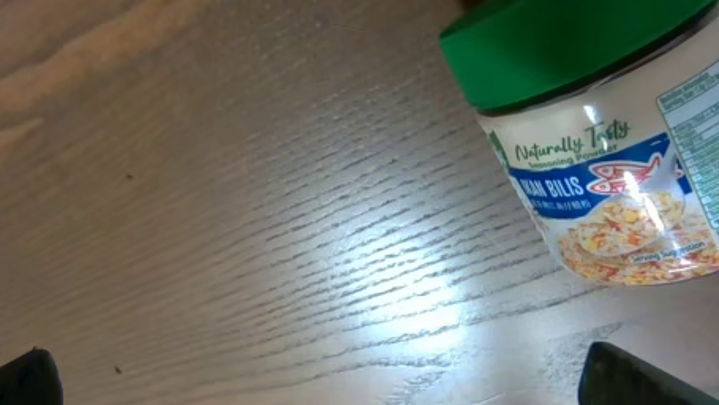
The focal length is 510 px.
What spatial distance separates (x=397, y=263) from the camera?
0.717 ft

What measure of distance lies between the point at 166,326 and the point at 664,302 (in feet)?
0.721

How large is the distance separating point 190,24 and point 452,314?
6.28 inches

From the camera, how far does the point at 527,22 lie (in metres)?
0.120

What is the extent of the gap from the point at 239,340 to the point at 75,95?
0.443 ft

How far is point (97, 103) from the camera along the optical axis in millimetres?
208

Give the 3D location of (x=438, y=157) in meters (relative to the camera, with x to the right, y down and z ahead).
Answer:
(0.029, -0.017, 0.199)

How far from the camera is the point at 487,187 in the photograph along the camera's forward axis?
0.659ft

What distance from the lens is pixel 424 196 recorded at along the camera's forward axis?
0.206 metres

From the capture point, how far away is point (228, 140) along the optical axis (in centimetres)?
20.7

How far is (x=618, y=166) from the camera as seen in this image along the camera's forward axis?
126 millimetres

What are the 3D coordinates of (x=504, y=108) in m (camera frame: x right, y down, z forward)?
(0.037, -0.024, 0.136)

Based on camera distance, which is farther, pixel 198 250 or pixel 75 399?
pixel 75 399

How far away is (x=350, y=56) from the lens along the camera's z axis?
0.188 m

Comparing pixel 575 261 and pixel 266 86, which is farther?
pixel 266 86

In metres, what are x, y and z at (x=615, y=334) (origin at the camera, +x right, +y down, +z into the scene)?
(0.103, 0.054, 0.218)

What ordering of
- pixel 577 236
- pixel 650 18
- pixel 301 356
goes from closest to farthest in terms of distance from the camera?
1. pixel 650 18
2. pixel 577 236
3. pixel 301 356

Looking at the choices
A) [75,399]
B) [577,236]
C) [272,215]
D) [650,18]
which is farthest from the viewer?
[75,399]

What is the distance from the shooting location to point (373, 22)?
0.183 meters

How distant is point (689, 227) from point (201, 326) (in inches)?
8.01

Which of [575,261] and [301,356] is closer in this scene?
[575,261]

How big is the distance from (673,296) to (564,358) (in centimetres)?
4.8

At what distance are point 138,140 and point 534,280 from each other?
0.175 m
